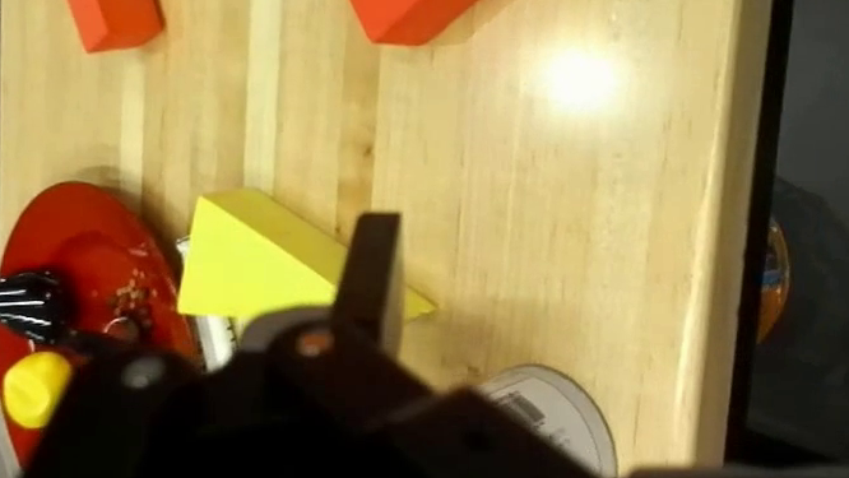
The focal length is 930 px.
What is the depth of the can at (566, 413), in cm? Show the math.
Physical span ≈ 5.8 cm
Edge pixels: (504, 370), (613, 447)
Apparent span = √((613 − 504)² + (447 − 370)²) = 133 px
Distance = focal length × physical span / apparent span = 930 × 5.8 / 133 = 40.6 cm
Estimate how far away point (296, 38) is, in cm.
51.3
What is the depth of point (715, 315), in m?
0.380
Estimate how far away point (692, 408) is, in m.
0.383
